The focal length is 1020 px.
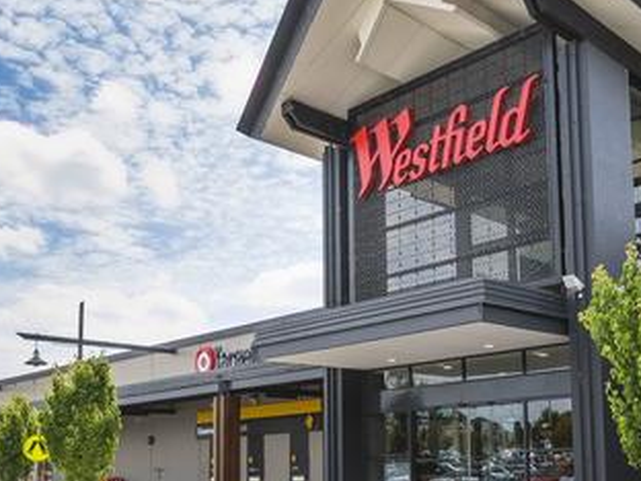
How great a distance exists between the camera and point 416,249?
67.1 ft

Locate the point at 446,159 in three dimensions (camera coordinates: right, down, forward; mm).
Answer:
(2464, -1587, 19818)

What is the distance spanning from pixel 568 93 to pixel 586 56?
727 millimetres

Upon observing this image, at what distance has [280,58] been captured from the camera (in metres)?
22.5

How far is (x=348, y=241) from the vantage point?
2244 cm

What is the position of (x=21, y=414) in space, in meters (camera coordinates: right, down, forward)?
(-8.78, 5.15, 31.28)

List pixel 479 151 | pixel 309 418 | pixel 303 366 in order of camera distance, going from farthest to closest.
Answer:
pixel 309 418 > pixel 303 366 > pixel 479 151

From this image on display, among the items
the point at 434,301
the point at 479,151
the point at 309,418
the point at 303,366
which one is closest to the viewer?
the point at 434,301

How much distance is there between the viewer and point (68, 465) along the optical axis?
2409 centimetres

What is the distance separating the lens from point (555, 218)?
1734cm

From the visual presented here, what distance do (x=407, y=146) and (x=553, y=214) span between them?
4559 mm

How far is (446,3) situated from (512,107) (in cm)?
225

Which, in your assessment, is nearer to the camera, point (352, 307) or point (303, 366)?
point (352, 307)

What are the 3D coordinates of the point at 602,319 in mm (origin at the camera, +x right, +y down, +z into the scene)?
(3102, 868, 10956)

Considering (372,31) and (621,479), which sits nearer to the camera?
(621,479)

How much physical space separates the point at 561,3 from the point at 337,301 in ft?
27.1

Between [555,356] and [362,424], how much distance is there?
5343mm

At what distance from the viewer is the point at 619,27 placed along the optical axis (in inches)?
704

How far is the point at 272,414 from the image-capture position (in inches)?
1201

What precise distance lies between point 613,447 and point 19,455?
65.3 ft

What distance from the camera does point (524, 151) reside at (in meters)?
18.4

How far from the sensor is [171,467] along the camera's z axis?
35.4 meters

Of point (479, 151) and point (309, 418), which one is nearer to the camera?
point (479, 151)
